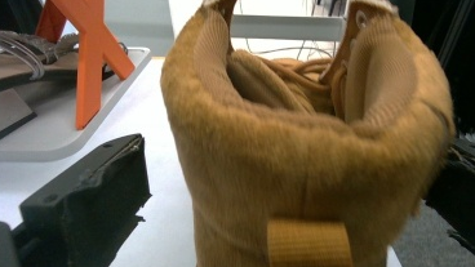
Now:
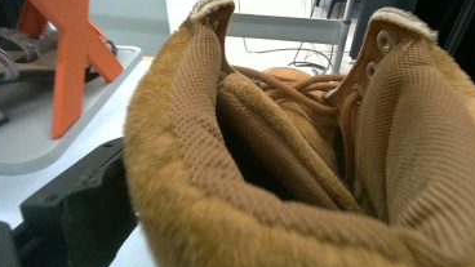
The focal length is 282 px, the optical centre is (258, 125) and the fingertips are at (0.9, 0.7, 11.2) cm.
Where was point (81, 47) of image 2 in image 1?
[99, 46]
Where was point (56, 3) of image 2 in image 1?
[76, 6]
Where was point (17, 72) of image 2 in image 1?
[43, 72]
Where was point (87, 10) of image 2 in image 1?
[102, 14]
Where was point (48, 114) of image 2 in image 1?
[71, 108]
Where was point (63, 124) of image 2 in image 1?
[86, 116]
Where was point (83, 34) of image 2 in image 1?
[100, 35]
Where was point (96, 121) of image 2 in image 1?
[113, 115]
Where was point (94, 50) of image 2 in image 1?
[110, 50]
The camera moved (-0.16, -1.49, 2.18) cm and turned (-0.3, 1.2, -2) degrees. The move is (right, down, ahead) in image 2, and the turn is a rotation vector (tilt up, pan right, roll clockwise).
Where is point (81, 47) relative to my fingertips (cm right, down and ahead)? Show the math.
In image 1: (99, 46)
Lens distortion: small, but the point shifts too little to triangulate reliably
Estimated depth ≈ 26.4 cm
Right of the camera ≈ -16.8 cm
Down from the camera ≈ -7.5 cm
From the fingertips = (right, down, depth) - fingertips = (-16.8, -7.5, 26.4) - (0.9, 0.7, 11.2) = (-17.7, -8.2, 15.2) cm
If I closed now, would that point be between the fingertips? no
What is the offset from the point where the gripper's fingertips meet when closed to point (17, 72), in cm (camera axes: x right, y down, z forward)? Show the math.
In image 1: (43, 72)
Lens distortion: small
With the camera's turn undone = (43, 72) rotated by (0.3, -1.2, 2) degrees = (35, 62)
Parallax in x = 35 - 17 = 18 px
Pixels from centre = 35 - 258 = -223 px
Depth = (focal length × move right - pixels from centre × move ahead) / parallax = (282 × (-0.16) - (-223) × 2.18) / 18 = (-45.12 - (-486.14)) / 18 = 441.02 / 18 = 24.5 cm
Right of the camera ≈ -21.3 cm
Down from the camera ≈ -4.7 cm
From the fingertips = (right, down, depth) - fingertips = (-21.3, -4.7, 24.5) - (0.9, 0.7, 11.2) = (-22.2, -5.4, 13.3) cm
If I closed now, would that point be between the fingertips? no
